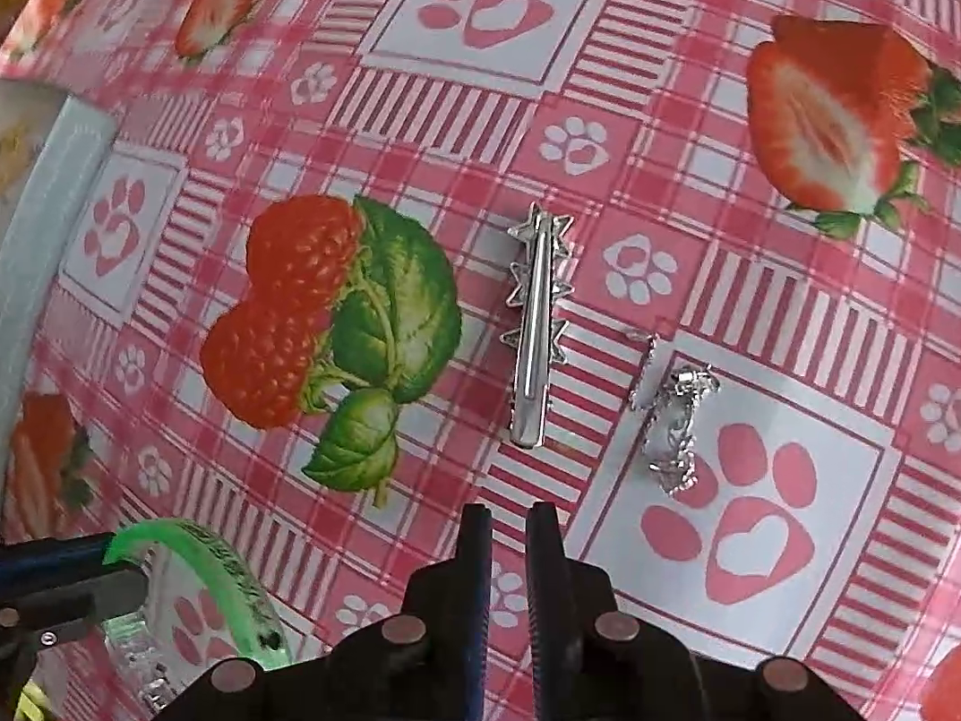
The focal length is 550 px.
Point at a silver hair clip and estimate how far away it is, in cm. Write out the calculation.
Pixel: (544, 231)
Edges: (528, 449), (543, 208)
Size in the image = sqrt((543 - 528)^2 + (449 - 208)^2) = 241 px
True size ≈ 6.2 cm
Distance = focal length * true size / size in the image = 550 * 6.2 / 241 = 14.1 cm
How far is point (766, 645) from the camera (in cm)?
12.0
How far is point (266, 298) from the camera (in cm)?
16.0
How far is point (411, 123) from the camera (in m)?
0.15
